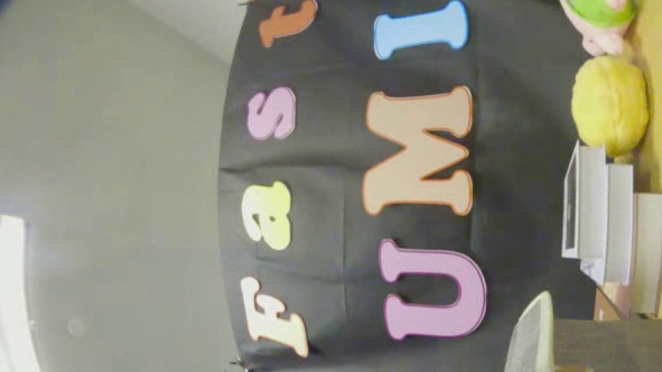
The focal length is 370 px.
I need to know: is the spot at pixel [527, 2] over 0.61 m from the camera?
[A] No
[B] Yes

B

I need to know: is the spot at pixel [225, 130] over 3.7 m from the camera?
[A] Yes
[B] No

B

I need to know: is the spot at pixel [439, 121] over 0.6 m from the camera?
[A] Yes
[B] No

A

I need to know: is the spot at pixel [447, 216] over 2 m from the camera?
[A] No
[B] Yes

A

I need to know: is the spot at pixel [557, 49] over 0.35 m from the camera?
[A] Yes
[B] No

A

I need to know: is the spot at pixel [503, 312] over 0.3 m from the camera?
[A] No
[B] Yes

B

